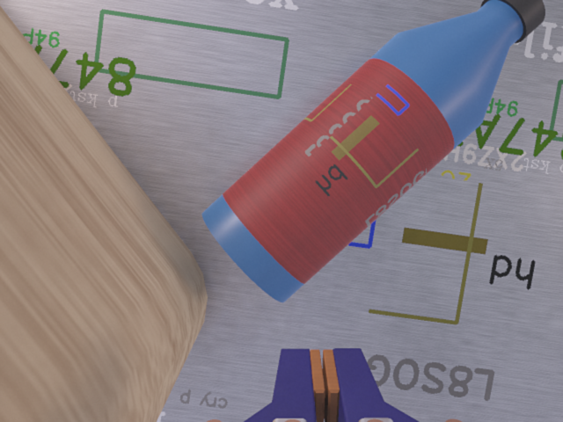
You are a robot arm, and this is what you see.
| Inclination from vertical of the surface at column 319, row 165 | 72 deg |
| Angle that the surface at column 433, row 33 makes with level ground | 48 deg |
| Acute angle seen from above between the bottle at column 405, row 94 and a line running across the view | 42 deg |
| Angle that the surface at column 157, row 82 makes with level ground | 0 deg |
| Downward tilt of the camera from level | 86 deg |
